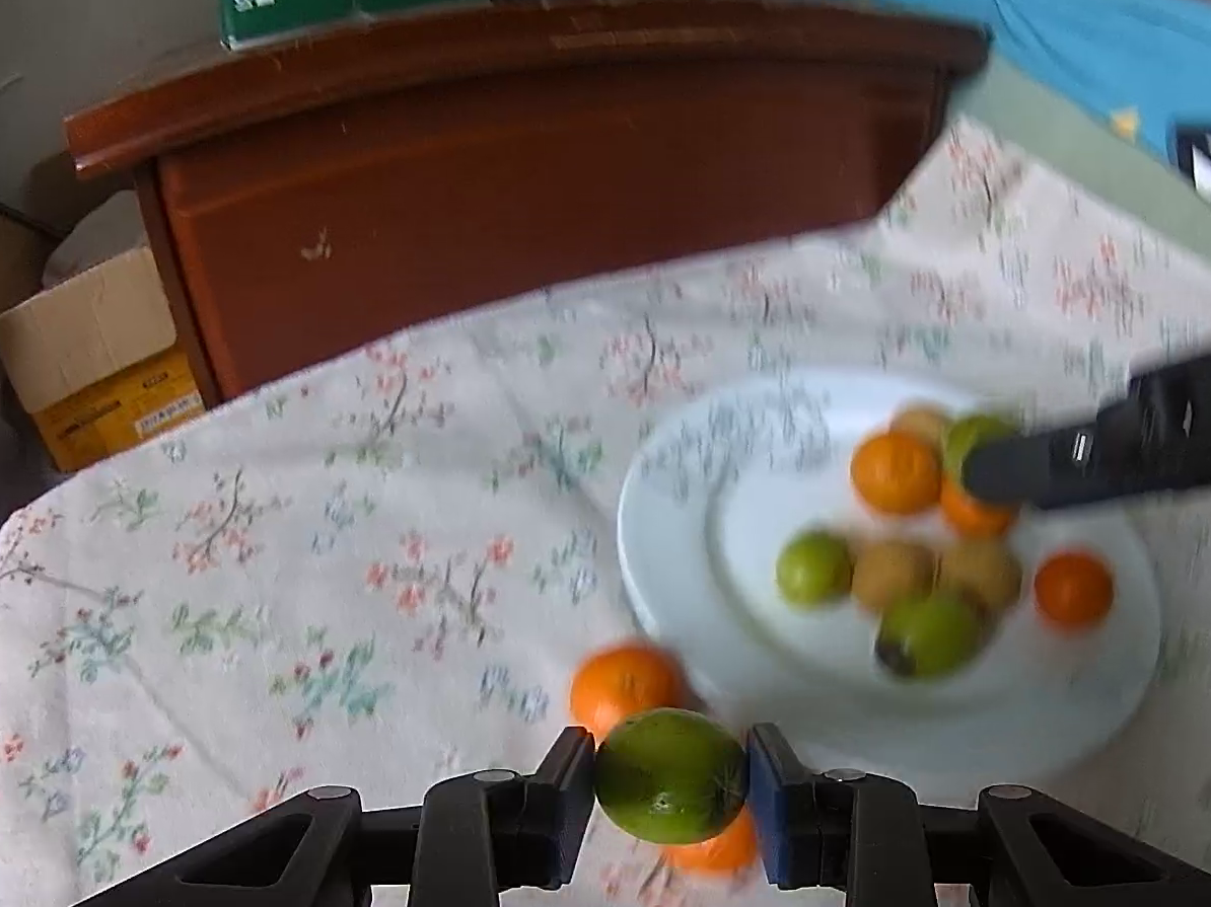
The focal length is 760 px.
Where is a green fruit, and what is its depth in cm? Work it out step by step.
Location: (671, 773)
Edges: (670, 708), (670, 844)
Size in the image = 844 - 708 = 136 px
True size ~ 2.7 cm
Distance from the camera = focal length * true size / size in the image = 760 * 2.7 / 136 = 15.1 cm
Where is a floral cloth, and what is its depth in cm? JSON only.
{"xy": [361, 577], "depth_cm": 25.6}
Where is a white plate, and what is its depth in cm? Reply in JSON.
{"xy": [751, 467], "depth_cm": 29.4}
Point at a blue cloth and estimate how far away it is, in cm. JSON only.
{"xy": [1111, 42], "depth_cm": 29.1}
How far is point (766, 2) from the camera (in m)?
0.291
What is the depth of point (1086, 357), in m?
0.378
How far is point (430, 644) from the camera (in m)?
0.239
